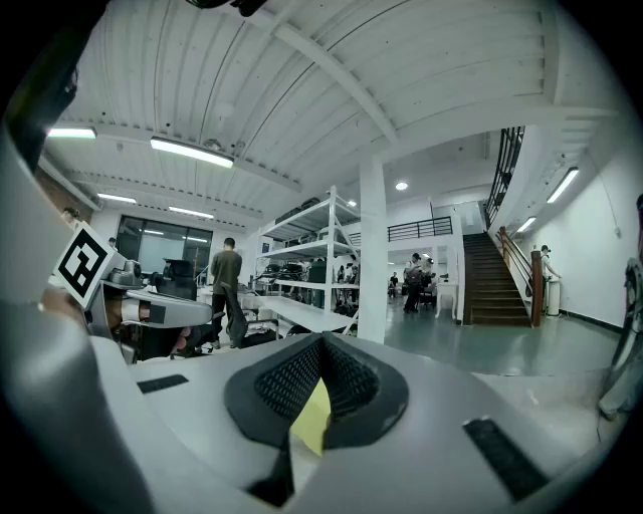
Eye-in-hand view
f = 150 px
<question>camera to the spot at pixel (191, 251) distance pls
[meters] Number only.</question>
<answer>4.216</answer>
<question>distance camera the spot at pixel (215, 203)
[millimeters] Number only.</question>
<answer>3402</answer>
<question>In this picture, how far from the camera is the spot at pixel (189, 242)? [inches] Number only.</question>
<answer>164.8</answer>
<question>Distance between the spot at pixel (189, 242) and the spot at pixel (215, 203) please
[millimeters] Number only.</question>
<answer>2077</answer>
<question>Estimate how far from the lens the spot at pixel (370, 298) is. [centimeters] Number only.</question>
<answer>151.4</answer>
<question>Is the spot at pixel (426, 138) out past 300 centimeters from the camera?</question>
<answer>No.</answer>
